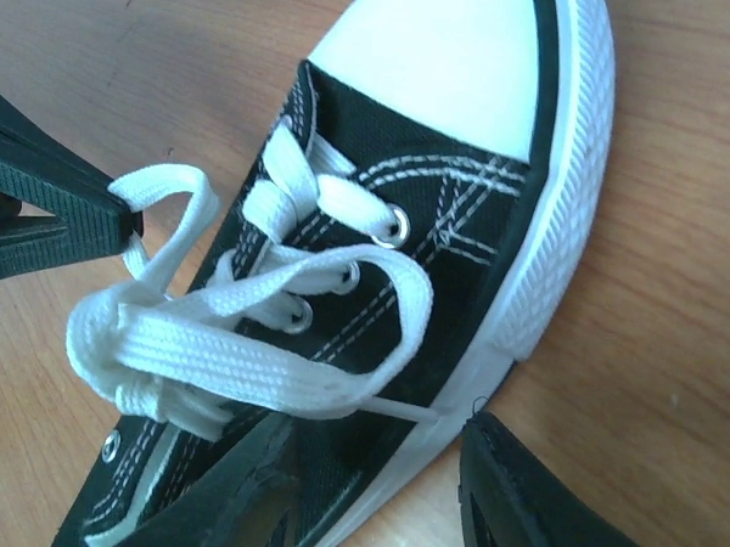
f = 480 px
**What's the 3D distance pixel (x=584, y=49) to pixel (x=80, y=84)? (Unit: centimeters)**
approximately 30.1 cm

**Depth of pixel (x=621, y=406) from the viewer? (Unit: centimeters)**
approximately 10.2 cm

**Work out how far pixel (x=584, y=49) is from the camera's viewpoint. (Unit: centimeters)**
approximately 9.4 cm

**What depth does the camera see pixel (x=80, y=84) at? (Unit: centimeters)**
approximately 29.0 cm

**Hey, which is nearer the camera, pixel (x=281, y=498) or pixel (x=254, y=271)?**
pixel (x=281, y=498)

**What's the distance to pixel (x=375, y=392) from the camera position? (Unit: centimeters)**
approximately 9.2 cm

**Give the depth of pixel (x=574, y=223) relative to the camera. (Unit: centimeters)**
approximately 9.8 cm

